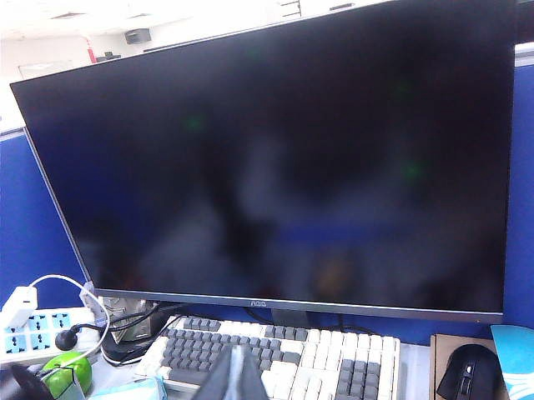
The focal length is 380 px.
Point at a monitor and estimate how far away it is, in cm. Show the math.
Location: (275, 167)
Endpoints: (37, 152), (508, 158)
Size in the image = √((508 - 37)² + (158 - 152)²) = 471 px
Actual size ≈ 59.0 cm
Distance = focal length · actual size / size in the image = 380 · 59.0 / 471 = 47.6 cm
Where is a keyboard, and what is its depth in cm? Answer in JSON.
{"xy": [284, 359], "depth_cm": 61.4}
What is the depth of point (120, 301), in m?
0.702
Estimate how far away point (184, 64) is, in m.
0.420
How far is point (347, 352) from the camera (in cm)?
59.7
